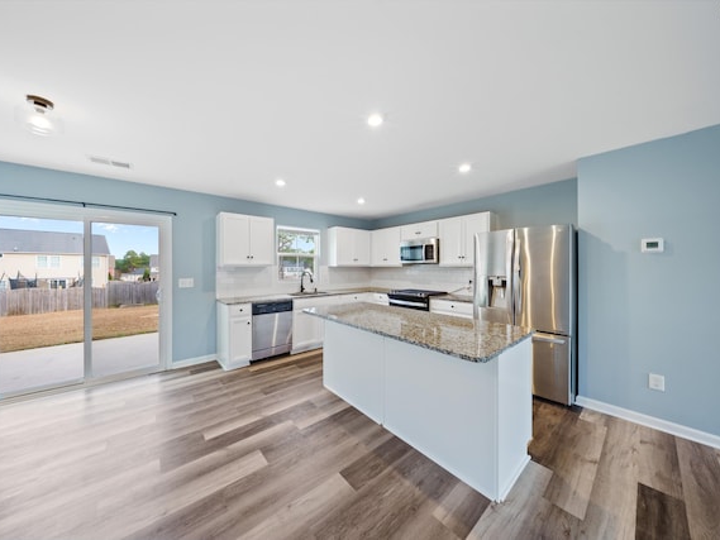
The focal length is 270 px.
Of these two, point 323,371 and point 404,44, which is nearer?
point 404,44

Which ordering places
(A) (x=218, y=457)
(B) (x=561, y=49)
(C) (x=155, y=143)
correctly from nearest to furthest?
(B) (x=561, y=49)
(A) (x=218, y=457)
(C) (x=155, y=143)

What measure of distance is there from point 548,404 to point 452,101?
2932 millimetres

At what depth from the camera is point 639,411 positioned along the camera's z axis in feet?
8.15

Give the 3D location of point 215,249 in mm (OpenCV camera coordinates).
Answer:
(-2150, -296, 3857)

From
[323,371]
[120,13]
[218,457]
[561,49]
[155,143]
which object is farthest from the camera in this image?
[323,371]

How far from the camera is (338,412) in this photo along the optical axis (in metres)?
2.52

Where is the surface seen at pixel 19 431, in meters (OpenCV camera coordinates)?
(-2.85, 1.35, 2.10)

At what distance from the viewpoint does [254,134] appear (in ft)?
7.12

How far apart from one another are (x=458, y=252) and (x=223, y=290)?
365cm

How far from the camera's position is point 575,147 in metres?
2.51

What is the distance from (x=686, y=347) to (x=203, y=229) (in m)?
5.23

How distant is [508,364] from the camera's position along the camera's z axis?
170 cm

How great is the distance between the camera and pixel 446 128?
2147 millimetres

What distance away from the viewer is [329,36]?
49.9 inches

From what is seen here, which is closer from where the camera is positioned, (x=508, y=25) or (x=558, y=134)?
(x=508, y=25)

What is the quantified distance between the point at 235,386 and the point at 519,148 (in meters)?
3.83

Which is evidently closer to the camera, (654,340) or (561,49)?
(561,49)

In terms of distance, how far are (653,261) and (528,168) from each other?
1.38 metres

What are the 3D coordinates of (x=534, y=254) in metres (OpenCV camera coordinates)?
(1.79, -0.16, 2.88)

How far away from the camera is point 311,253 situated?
5137mm

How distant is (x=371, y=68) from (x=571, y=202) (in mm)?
3207

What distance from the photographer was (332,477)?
177 centimetres
